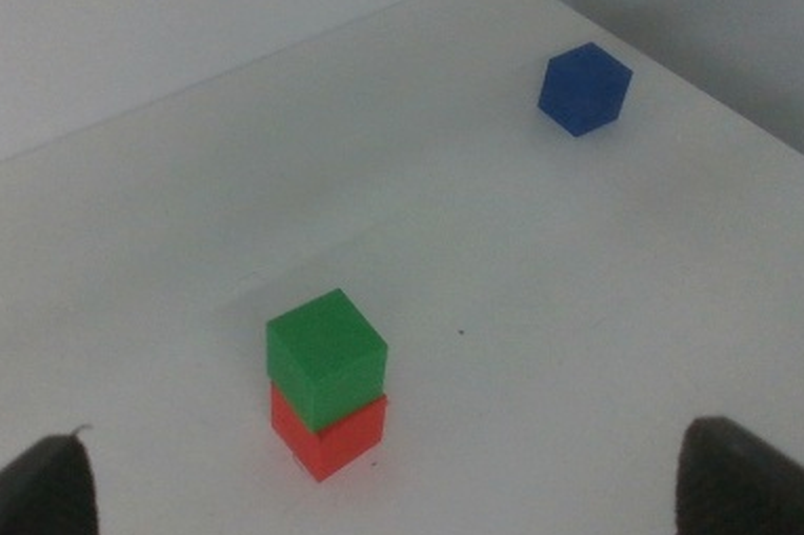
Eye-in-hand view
how wide the blue cube near (x=586, y=87) is, in inches? Just the number.
2.9
How long would a straight line from the blue cube near (x=586, y=87) to the green cube near (x=323, y=344) be, in inches? Just the number.
14.7
which is nearer, the blue cube near (x=586, y=87) or the green cube near (x=323, y=344)
green cube
